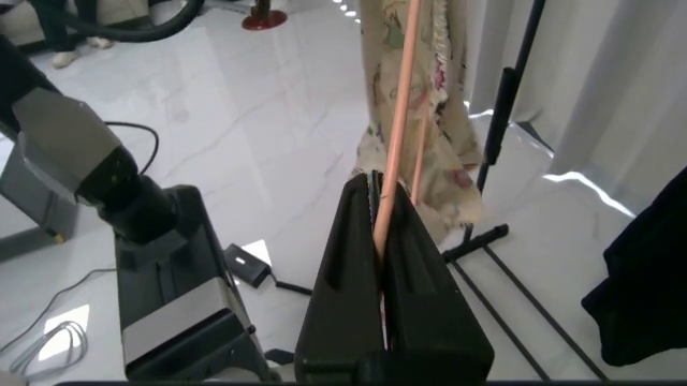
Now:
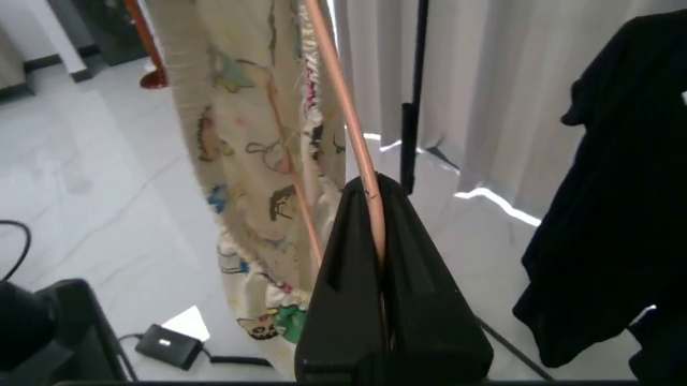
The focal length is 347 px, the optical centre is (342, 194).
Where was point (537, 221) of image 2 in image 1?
[633, 215]
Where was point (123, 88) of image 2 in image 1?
[228, 27]
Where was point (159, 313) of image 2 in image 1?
[237, 237]
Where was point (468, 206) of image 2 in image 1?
[554, 189]
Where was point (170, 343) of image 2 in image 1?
[244, 262]
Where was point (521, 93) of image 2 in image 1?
[649, 72]
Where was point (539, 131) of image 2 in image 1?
[662, 118]
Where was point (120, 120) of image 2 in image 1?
[222, 58]
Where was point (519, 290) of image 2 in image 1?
[594, 282]
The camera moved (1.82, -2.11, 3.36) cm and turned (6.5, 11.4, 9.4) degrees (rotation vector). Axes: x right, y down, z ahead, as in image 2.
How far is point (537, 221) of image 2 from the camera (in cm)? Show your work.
Match in image 1: (633, 215)
Lens distortion: small
With the camera's turn undone = (633, 215) rotated by (-6.5, -11.4, -9.4) degrees = (535, 213)
Shift in y = 213 - 221 = -8 px, too small to triangulate
Estimated depth ≈ 140.3 cm
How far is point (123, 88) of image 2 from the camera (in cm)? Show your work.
Match in image 1: (228, 27)
Lens distortion: small
With the camera's turn undone = (228, 27) rotated by (-6.5, -11.4, -9.4) degrees = (128, 87)
Shift in x = 128 - 123 = 5 px, too small to triangulate
Estimated depth ≈ 273.5 cm
